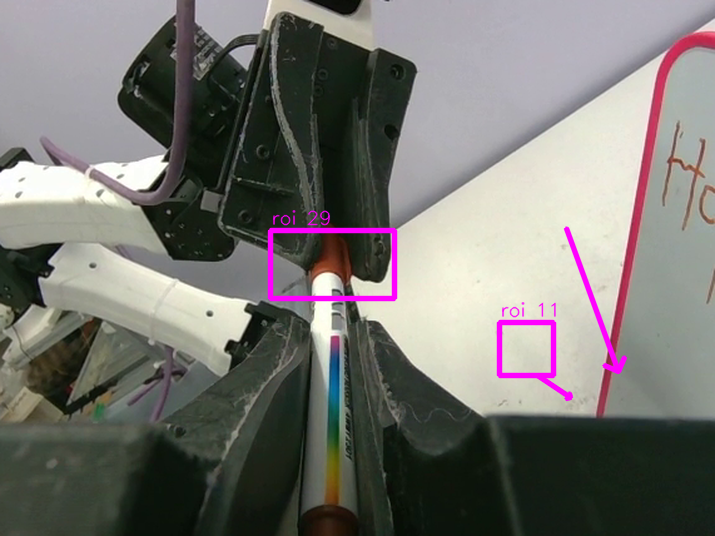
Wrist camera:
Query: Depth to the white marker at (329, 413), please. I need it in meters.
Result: 0.108 m
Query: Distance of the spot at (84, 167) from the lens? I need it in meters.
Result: 0.431 m
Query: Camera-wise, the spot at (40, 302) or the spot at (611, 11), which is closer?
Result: the spot at (40, 302)
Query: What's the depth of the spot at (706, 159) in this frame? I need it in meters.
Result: 0.250 m
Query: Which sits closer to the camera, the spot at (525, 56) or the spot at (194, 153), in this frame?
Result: the spot at (194, 153)
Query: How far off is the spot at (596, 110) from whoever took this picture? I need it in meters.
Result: 0.726 m
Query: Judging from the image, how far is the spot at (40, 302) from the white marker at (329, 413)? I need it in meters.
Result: 0.498 m
